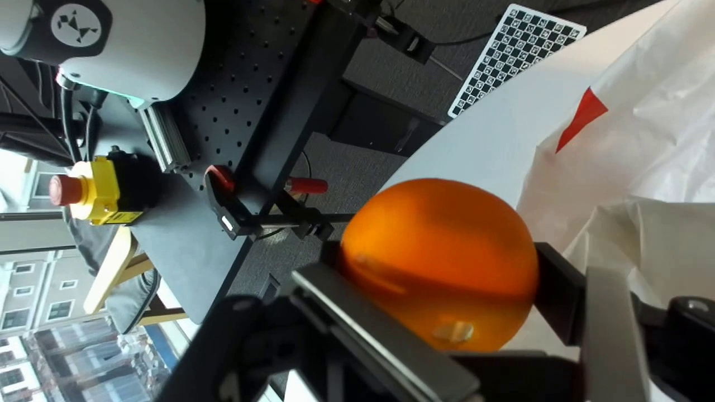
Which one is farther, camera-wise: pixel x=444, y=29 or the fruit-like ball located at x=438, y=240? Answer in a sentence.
Pixel x=444, y=29 is more distant.
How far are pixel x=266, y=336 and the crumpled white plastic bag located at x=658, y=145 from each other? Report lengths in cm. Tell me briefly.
Close to 30.5 centimetres.
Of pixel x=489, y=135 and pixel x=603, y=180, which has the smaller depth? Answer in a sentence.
Pixel x=603, y=180 sits closer.
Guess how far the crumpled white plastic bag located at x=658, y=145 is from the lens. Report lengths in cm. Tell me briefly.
Roughly 28.7 centimetres from the viewpoint.
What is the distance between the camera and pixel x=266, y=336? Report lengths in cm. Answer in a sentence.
It's about 10.6 centimetres away.
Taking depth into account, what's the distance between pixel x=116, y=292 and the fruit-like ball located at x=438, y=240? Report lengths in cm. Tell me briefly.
Just about 159.1 centimetres.
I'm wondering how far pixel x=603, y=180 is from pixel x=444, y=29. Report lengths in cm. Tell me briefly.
roughly 99.8 centimetres
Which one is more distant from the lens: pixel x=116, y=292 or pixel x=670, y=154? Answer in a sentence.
Pixel x=116, y=292 is the more distant one.
